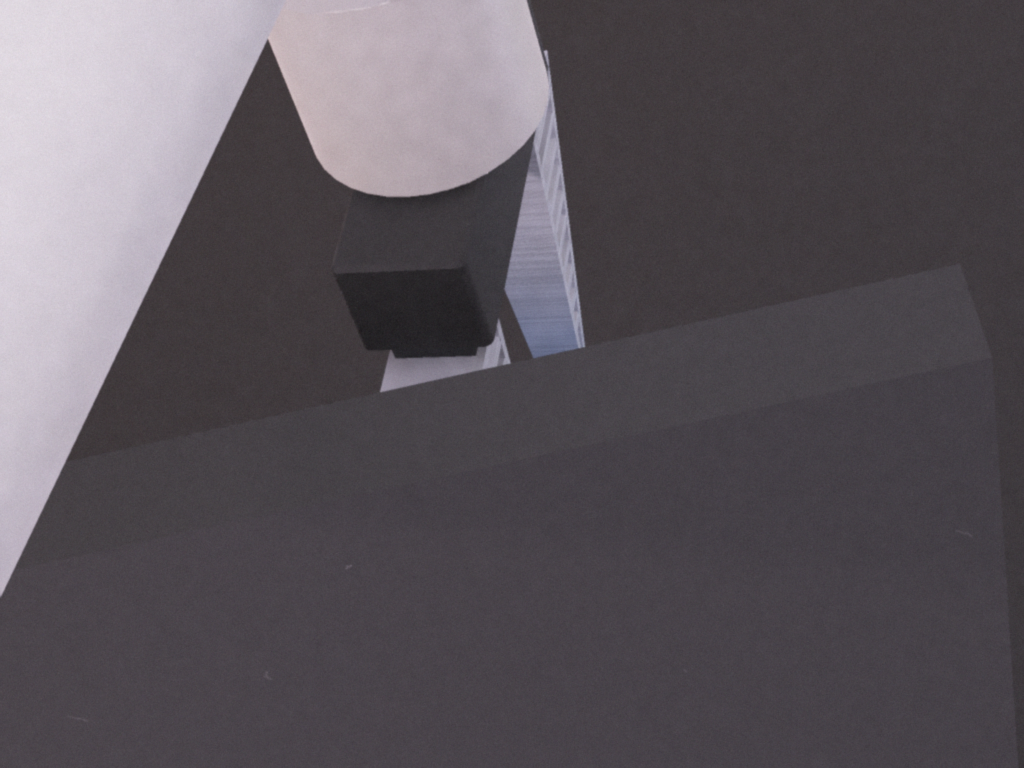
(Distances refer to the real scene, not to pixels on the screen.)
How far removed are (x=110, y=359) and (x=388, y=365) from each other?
0.249 m

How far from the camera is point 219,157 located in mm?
2554

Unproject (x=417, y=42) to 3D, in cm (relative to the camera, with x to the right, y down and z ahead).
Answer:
(-2.2, -7.8, 47.4)

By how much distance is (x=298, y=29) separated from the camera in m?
0.475

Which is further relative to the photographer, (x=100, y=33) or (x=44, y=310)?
(x=100, y=33)

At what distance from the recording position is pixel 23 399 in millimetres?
254

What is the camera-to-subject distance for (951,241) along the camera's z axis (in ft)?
7.241

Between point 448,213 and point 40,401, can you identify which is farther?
point 448,213

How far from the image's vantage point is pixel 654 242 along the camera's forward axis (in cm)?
230.1

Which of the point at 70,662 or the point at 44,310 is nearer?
the point at 44,310

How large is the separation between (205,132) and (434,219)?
0.196 m

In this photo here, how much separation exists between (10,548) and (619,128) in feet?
7.246

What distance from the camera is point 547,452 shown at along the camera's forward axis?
0.318 m

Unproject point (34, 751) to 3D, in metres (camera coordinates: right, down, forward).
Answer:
(-0.084, 0.065, 0.365)

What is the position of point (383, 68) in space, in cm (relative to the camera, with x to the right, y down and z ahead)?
(-3.0, -7.3, 47.8)

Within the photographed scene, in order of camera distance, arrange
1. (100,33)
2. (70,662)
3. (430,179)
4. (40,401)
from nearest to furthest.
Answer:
(40,401)
(100,33)
(70,662)
(430,179)

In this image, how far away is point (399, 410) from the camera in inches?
12.98

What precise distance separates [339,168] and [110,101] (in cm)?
23.0

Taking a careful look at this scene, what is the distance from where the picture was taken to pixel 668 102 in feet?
8.013

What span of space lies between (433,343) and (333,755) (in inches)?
6.47

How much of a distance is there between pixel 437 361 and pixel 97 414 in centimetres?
184.3

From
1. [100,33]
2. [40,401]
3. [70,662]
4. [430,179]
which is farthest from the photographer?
[430,179]

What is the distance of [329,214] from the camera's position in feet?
8.021
